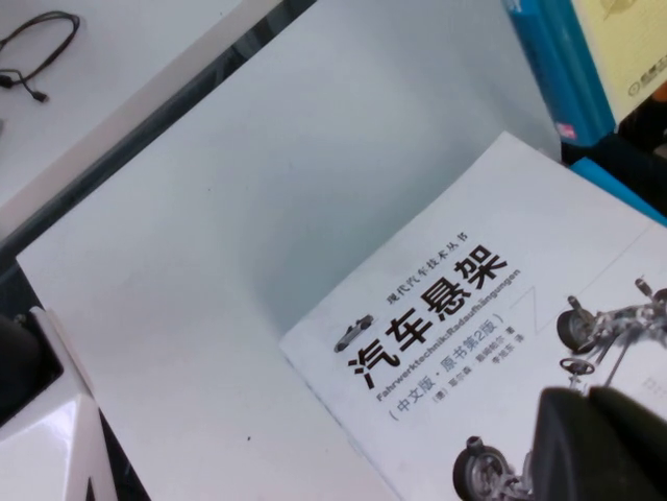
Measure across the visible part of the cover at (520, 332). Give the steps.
True span ≈ 19.2 cm
Edge pixels: (375, 466), (646, 218)
Span in pixels = sqrt((646 - 375)^2 + (466 - 218)^2) = 367 px
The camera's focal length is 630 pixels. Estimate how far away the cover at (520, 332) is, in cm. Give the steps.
Depth = focal length * true span / span in pixels = 630 * 19.2 / 367 = 33.0 cm
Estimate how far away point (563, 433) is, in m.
0.10
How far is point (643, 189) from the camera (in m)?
0.37
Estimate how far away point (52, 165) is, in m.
0.66
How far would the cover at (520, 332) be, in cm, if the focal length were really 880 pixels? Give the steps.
Depth = focal length * true span / span in pixels = 880 * 19.2 / 367 = 46.0 cm
